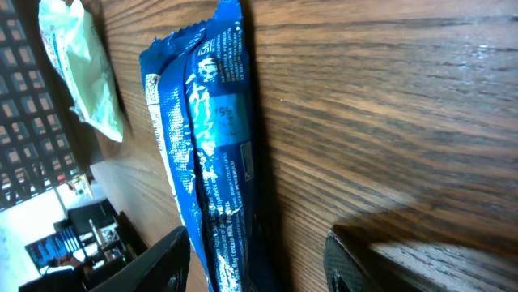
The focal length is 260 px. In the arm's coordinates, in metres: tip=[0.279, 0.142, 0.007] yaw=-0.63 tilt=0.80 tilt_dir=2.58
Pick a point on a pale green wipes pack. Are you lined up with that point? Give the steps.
Pale green wipes pack: pixel (74, 49)
Going straight down, the gripper lands at: (294, 213)
Error right in the picture: about -0.227 m
Error up in the picture: about 0.045 m
Picture right, in the arm's axes = (cos(yaw), sin(yaw)) = (cos(-0.63), sin(-0.63)) = (0.808, -0.589)
Picture up, in the arm's axes = (-sin(yaw), cos(yaw)) = (0.589, 0.808)
Move = error right * picture right + error up * picture up = -0.227 * (0.808, -0.589) + 0.045 * (0.589, 0.808) = (-0.157, 0.170) m
Goal = tip + move = (0.279, 0.142) + (-0.157, 0.170) = (0.122, 0.312) m
Length of the move = sqrt((-0.157)^2 + 0.170^2) = 0.231 m
Lined up (within 0.02 m)? 0.231 >= 0.02, so no
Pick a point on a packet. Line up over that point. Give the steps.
Packet: pixel (195, 69)
Going straight down, the gripper lands at: (294, 213)
Error right in the picture: about -0.030 m
Error up in the picture: about 0.056 m
Picture right, in the arm's axes = (cos(yaw), sin(yaw)) = (cos(-0.63), sin(-0.63)) = (0.808, -0.589)
Picture up, in the arm's axes = (-sin(yaw), cos(yaw)) = (0.589, 0.808)
Move = error right * picture right + error up * picture up = -0.030 * (0.808, -0.589) + 0.056 * (0.589, 0.808) = (0.009, 0.063) m
Goal = tip + move = (0.279, 0.142) + (0.009, 0.063) = (0.288, 0.205) m
Length of the move = sqrt(0.009^2 + 0.063^2) = 0.064 m
Lined up before moving (within 0.02 m)? 0.064 >= 0.02, so no
